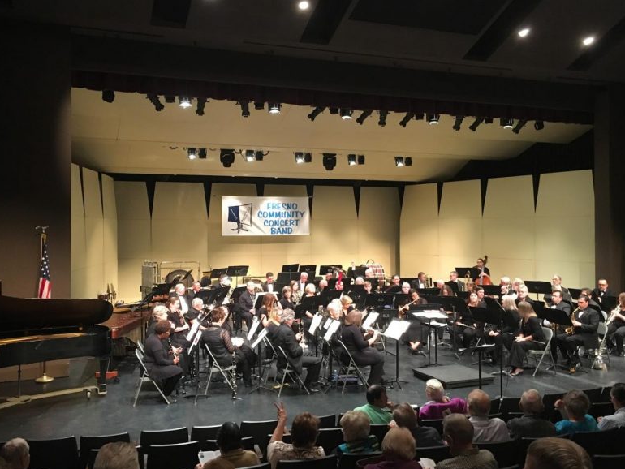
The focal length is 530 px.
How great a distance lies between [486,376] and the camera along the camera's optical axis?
29.7ft

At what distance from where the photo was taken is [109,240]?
16.4 meters

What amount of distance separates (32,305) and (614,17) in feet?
37.0

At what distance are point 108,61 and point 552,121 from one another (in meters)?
9.93

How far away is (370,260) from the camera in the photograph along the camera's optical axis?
2066 centimetres

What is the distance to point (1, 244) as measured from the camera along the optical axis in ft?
26.8

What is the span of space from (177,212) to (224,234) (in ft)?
6.08

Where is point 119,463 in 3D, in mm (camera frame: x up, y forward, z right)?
(-1080, 2505, -909)

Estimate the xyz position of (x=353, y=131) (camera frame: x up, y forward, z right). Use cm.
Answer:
(282, 1444, 112)

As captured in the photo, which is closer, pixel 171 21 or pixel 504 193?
pixel 171 21

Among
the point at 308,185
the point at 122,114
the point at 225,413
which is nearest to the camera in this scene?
the point at 225,413

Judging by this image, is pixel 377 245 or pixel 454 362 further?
pixel 377 245

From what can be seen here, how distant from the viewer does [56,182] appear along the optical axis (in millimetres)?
8496

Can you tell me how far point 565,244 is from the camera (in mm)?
15385

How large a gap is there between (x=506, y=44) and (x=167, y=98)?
6648mm

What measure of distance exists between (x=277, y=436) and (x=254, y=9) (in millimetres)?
6839

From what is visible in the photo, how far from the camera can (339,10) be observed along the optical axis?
9.15 m

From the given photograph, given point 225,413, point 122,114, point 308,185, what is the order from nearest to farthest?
point 225,413 → point 122,114 → point 308,185

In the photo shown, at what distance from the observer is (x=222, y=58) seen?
968cm

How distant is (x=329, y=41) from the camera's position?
9.52 meters

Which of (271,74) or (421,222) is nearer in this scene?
(271,74)

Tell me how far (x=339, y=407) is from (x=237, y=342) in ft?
6.49

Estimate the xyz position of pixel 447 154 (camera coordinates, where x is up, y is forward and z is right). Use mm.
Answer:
(2545, 16806, 4292)
